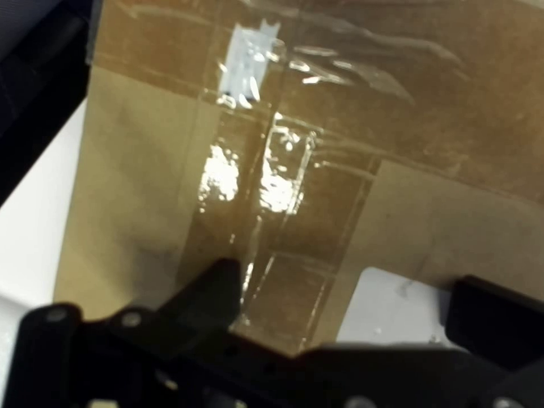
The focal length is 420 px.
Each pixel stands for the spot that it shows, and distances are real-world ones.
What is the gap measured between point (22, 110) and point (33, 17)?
0.530 ft

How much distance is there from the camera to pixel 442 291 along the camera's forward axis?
11.8 centimetres

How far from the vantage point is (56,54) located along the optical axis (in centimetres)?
50.3

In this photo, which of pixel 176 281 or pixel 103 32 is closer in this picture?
pixel 103 32

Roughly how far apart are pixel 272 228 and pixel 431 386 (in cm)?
8.4

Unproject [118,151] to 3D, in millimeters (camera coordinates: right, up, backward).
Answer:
(-58, 20, -156)

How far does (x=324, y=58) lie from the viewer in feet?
0.467

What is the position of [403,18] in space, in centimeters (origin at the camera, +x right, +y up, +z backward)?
(4.4, 6.2, -14.2)

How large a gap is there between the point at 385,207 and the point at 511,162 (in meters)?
0.044

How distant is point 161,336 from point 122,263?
7.9 centimetres

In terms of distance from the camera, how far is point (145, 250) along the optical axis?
165 millimetres

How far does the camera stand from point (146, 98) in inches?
5.87

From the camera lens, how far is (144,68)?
14.7 cm

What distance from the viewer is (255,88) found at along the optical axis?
0.146 meters

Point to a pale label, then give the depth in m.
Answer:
(386, 312), 0.106 m

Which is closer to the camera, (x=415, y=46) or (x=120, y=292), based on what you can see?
(x=415, y=46)

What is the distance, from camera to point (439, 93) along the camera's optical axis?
14.2 cm

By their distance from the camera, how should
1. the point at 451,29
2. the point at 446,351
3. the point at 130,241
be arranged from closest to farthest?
the point at 446,351
the point at 451,29
the point at 130,241
